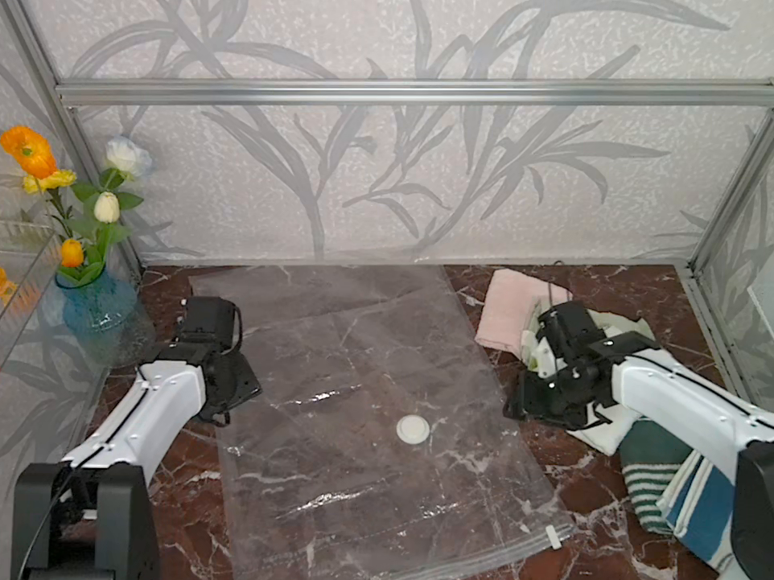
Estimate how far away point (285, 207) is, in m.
1.17
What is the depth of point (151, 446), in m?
0.53
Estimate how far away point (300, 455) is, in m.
0.96
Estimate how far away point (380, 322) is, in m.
1.13
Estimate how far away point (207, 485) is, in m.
0.93
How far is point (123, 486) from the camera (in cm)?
45.4
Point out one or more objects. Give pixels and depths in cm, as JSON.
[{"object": "orange white artificial flowers", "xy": [85, 215], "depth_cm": 92.9}, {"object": "blue glass vase", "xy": [105, 316], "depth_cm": 98.9}, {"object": "white round bag valve", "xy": [413, 429], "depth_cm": 97.3}]
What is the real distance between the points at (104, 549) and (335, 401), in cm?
58.1
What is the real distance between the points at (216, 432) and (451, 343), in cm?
44.4
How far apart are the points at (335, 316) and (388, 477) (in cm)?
35.0
